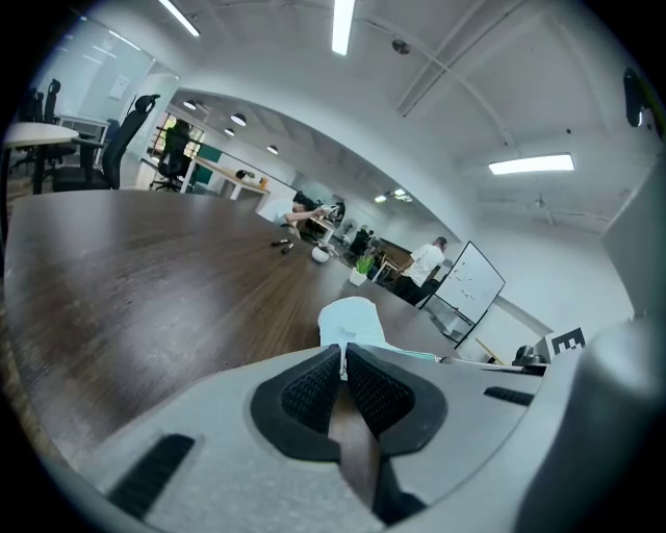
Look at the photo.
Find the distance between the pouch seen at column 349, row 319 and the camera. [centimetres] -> 19.7
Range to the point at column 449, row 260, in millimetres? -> 3103
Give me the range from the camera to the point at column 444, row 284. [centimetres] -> 188.8
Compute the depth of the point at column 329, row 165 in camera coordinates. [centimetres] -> 440.2
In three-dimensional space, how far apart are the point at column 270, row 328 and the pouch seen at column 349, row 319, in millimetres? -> 106
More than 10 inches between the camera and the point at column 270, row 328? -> No.
